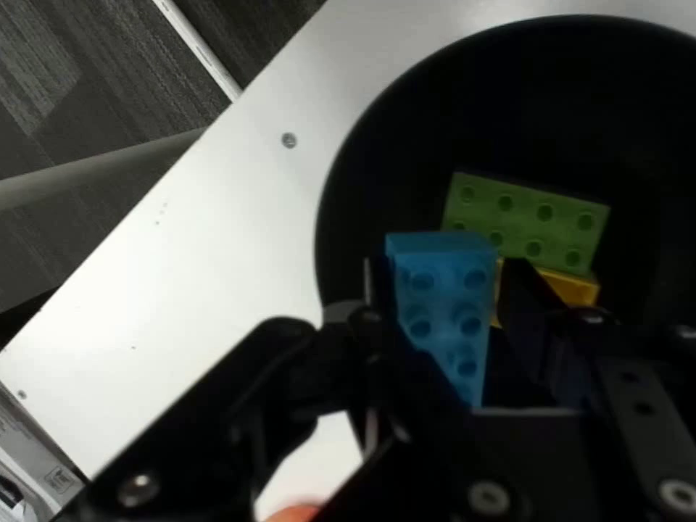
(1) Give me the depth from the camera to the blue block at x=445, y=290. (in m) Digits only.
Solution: 0.163
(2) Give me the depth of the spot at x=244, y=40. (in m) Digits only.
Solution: 1.107
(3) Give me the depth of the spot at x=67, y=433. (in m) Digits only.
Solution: 0.400
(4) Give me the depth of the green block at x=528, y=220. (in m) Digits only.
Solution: 0.223
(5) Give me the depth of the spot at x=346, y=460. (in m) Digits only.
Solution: 0.327
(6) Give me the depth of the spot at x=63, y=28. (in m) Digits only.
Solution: 1.231
